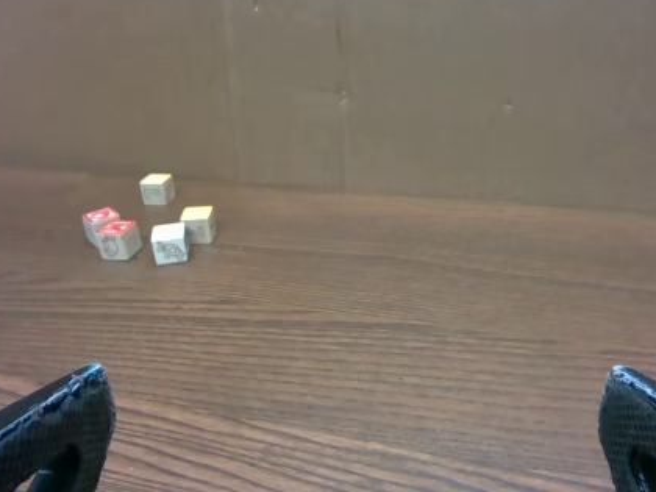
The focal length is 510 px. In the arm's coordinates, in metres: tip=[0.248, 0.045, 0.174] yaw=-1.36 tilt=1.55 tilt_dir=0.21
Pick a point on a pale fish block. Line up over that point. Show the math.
Pale fish block: pixel (172, 250)
Spot straight below the gripper: below the image
Error right in the image ≈ -0.182 m
Error up in the image ≈ 0.356 m
Image right, in the arm's axes = (cos(yaw), sin(yaw)) = (cos(-1.36), sin(-1.36)) = (0.209, -0.978)
Image up, in the arm's axes = (-sin(yaw), cos(yaw)) = (0.978, 0.209)
Move = error right × image right + error up × image up = -0.182 × (0.209, -0.978) + 0.356 × (0.978, 0.209) = (0.310, 0.252) m
New position = tip + move = (0.248, 0.045) + (0.310, 0.252) = (0.558, 0.297) m
Length of the move = √(0.310² + 0.252²) = 0.400 m
Lined up to begin with (within 0.02 m)? 0.400 ≥ 0.02, so no
